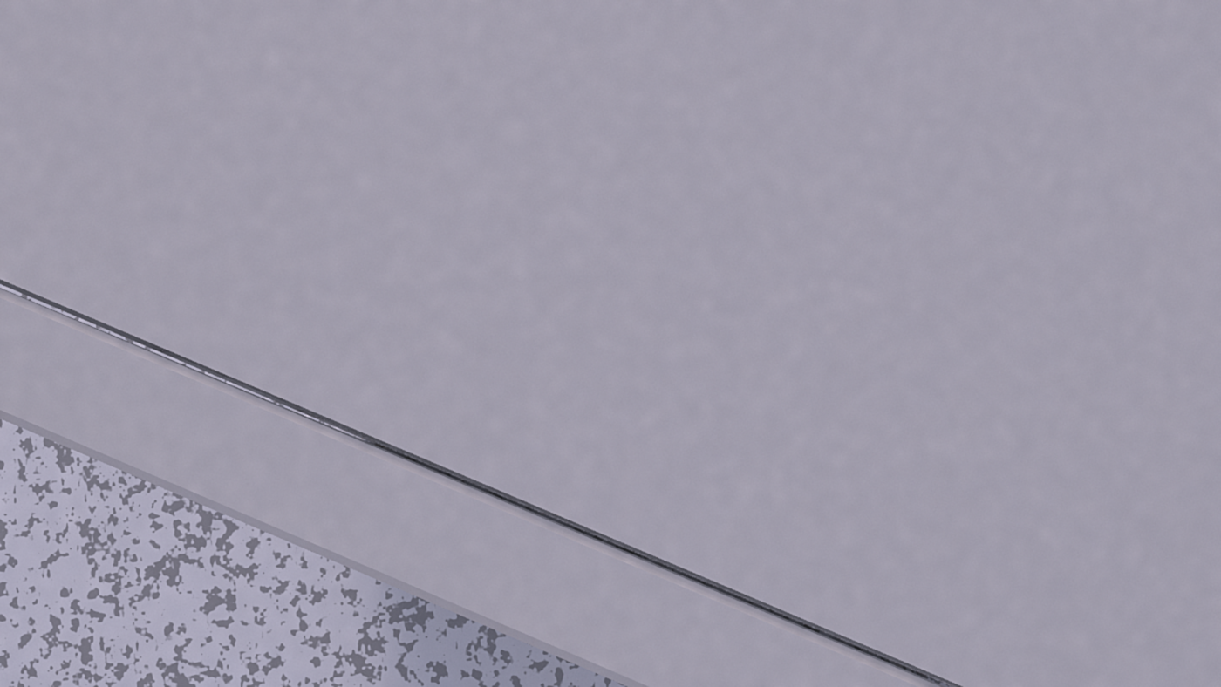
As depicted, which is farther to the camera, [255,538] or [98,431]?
[255,538]

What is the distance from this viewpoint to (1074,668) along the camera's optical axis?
9.85 inches

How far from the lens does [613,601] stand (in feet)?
0.83

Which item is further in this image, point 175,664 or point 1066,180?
point 175,664

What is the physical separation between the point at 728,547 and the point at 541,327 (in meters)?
0.03

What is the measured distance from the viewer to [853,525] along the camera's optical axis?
25.2 centimetres

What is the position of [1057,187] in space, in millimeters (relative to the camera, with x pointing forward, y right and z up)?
(256, 52, 18)

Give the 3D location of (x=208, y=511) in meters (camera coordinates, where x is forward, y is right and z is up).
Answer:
(0.785, -0.144, -0.060)

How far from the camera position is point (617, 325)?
0.836ft

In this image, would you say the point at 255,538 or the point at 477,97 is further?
the point at 255,538

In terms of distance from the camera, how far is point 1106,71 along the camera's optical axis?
0.26 m

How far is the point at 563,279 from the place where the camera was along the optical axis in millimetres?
255

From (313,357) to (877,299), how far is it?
66mm

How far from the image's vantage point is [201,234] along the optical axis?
0.26 m

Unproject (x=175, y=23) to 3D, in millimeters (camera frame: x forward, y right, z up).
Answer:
(259, -52, 38)

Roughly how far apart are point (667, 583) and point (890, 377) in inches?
1.38

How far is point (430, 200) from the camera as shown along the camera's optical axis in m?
0.26

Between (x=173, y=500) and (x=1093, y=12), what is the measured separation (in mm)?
577

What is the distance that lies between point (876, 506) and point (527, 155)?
0.190ft

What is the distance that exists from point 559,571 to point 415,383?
28 mm

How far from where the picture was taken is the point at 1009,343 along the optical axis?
25.4 cm
